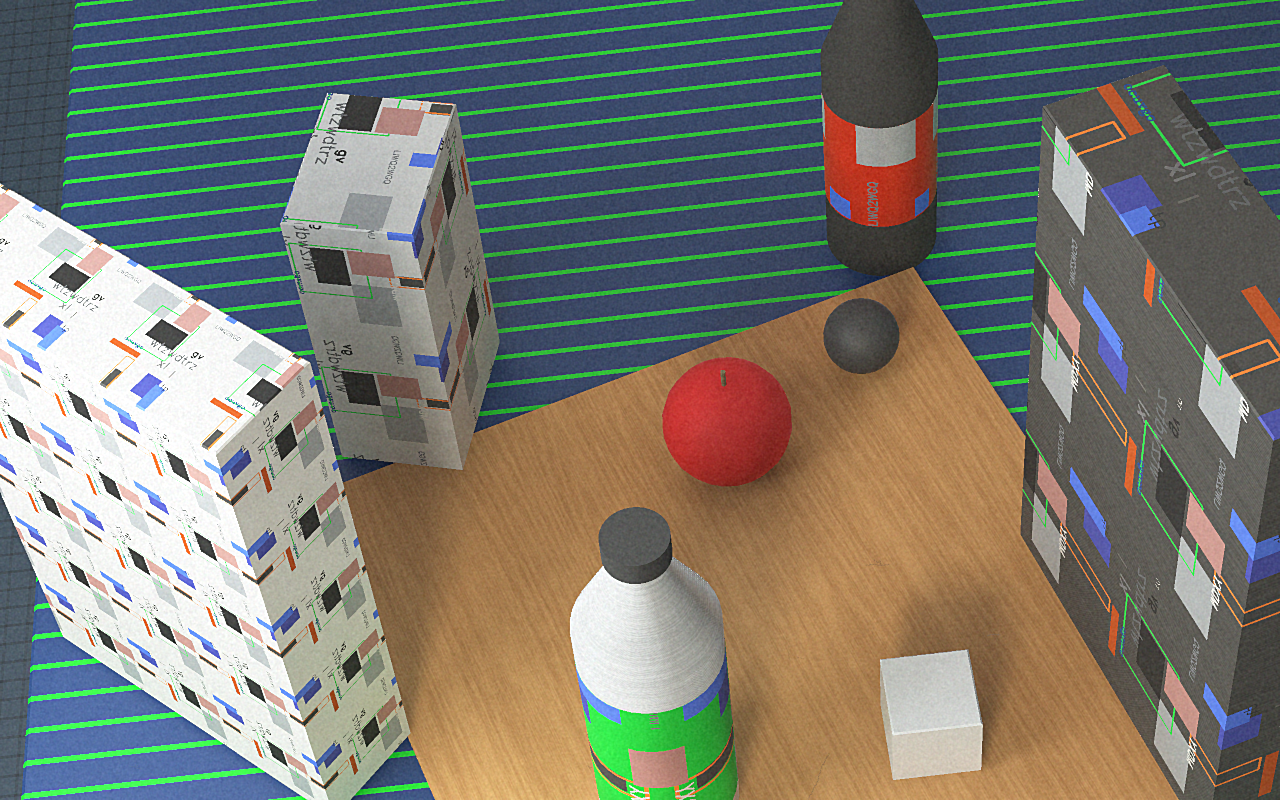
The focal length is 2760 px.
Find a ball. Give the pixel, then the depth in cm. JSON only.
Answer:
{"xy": [861, 336], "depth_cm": 142.3}

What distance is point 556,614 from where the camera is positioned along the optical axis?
137.3 cm

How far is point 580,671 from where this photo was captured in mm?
1193

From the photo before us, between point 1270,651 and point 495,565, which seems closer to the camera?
point 1270,651

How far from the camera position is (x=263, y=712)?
126.9cm

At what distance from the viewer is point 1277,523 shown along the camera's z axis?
1.074 metres

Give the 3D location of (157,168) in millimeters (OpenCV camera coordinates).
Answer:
(-278, -133, 1589)

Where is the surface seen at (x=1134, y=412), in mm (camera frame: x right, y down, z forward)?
(208, 5, 1161)

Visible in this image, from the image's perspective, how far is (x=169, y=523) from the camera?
117.5 centimetres

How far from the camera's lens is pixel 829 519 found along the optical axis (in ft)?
4.581

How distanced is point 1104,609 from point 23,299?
1.688 feet

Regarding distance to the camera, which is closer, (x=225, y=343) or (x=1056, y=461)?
(x=225, y=343)

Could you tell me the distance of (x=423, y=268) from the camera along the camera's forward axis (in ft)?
4.313

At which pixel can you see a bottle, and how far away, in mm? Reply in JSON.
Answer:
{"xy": [653, 670], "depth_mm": 1166}

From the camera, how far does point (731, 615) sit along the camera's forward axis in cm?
136.5

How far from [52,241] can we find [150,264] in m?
0.380

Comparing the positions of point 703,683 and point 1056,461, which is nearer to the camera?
point 703,683

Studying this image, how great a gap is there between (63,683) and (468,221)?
30.6 cm

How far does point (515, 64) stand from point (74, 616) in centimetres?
45.3
